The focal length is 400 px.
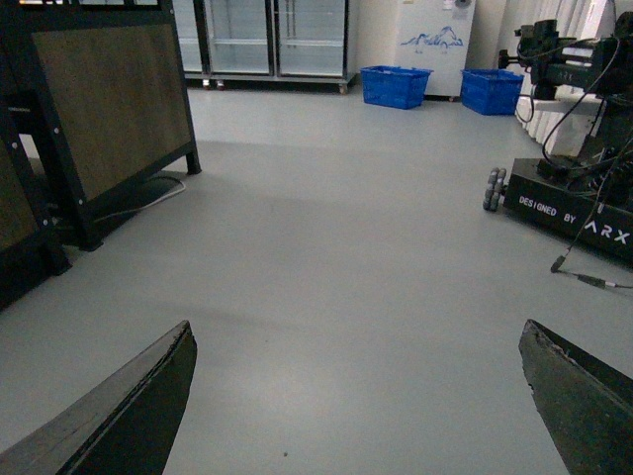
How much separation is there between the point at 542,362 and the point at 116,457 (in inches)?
3.41

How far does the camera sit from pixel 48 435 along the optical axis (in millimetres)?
65

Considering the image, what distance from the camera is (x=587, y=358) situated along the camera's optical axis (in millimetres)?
83

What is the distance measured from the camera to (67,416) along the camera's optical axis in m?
0.07

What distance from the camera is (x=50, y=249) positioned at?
1015 millimetres

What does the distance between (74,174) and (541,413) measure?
123.6 cm

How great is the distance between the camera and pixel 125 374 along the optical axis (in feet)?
0.25

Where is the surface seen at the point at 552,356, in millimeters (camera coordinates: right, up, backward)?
(51, -25, -85)

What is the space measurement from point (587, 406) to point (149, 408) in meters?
0.09

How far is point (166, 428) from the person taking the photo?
0.282 feet

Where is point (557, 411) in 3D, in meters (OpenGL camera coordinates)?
(0.050, -0.035, -0.082)

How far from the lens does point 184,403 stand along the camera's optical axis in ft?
0.31

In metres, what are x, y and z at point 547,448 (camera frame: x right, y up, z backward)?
(0.050, -0.045, -0.085)

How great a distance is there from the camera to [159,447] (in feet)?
0.27

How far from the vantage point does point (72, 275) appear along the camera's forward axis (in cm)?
105.3
